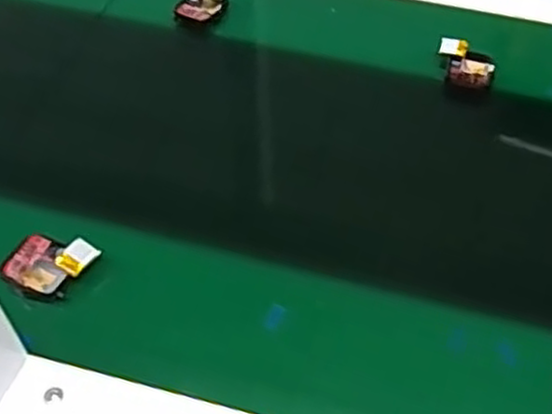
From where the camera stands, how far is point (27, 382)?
42.6 centimetres

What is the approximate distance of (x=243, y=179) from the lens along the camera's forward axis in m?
0.900

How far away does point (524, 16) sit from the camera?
61.6 cm

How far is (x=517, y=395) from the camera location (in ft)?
1.354

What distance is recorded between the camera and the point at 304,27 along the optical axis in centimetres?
66.0

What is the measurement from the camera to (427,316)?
1.420 ft

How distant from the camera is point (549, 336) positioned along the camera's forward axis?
0.434m

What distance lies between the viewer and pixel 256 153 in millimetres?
879
